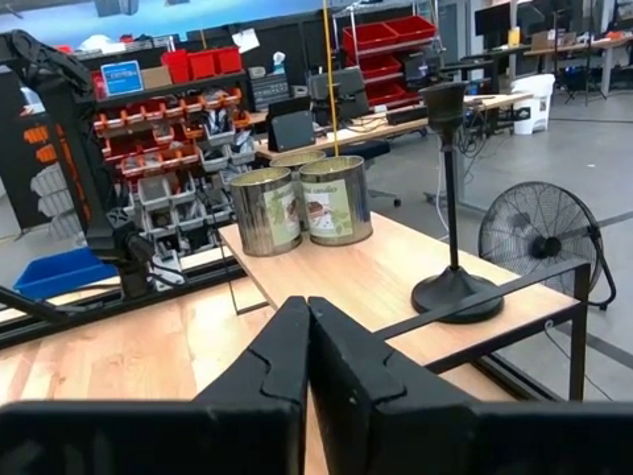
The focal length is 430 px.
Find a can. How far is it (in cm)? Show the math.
Pixel: (334, 185)
Edges: (305, 205), (367, 197)
Apparent span = √((367 − 305)² + (205 − 197)²) = 63 px
Real span ≈ 7.3 cm
Depth = focal length × real span / apparent span = 430 × 7.3 / 63 = 49.8 cm
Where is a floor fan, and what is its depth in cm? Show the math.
Pixel: (540, 228)
Edges: (489, 209), (605, 258)
Apparent span = √((605 − 489)² + (258 − 209)²) = 126 px
Real span ≈ 53.8 cm
Depth = focal length × real span / apparent span = 430 × 53.8 / 126 = 183.6 cm
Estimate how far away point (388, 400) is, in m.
0.057
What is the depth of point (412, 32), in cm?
522.1
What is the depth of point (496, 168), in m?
3.884
